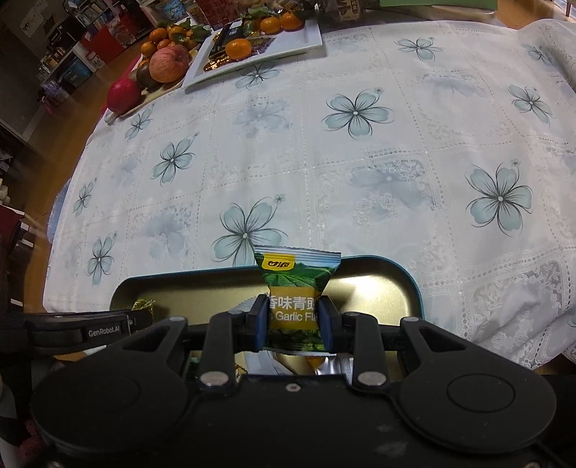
Say the depth of the green garlic packet at [292, 298]. Answer in cm. Just the number. Answer: 13.6
How distant is the packets at [324, 362] from the green garlic packet at [292, 298]? Answer in cm. Just the number. Answer: 6.5
i need the depth for the point at [299, 19]
Answer in cm. Just the number. Answer: 36.7
Give the 3D distance separating the point at [179, 325] and the point at [152, 303]. Answer in cm. Just the number. Answer: 21.7
What's the as-the-crow-flies distance from the point at [468, 105] to the point at [261, 116]? Answer in cm. Just the number. Answer: 26.2
From the camera's point of view, is the packets at [324, 362] or the point at [152, 303] farther away? Answer: point at [152, 303]
Please compare the point at [261, 116] and the point at [399, 94] and say which is nearer to the camera. Answer: point at [399, 94]
Taking the point at [468, 105] as the closer one, how much farther is the point at [103, 231]? Answer in cm. Just the number. Answer: 9.9
